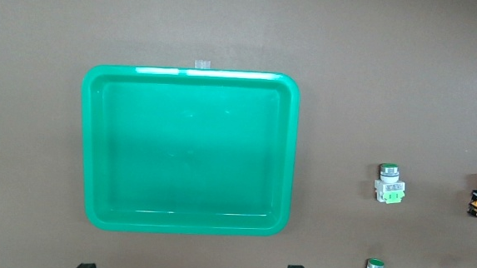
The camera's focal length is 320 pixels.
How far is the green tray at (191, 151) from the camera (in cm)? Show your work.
Real size ≈ 33.2 cm
Opposite edges: (83, 147), (294, 153)
Size in the image = √((294 - 83)² + (153 - 147)²) = 211 px
Distance from the camera = focal length × real size / size in the image = 320 × 33.2 / 211 = 50.4 cm
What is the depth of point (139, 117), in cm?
52.4
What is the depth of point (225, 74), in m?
0.485
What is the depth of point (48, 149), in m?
0.531
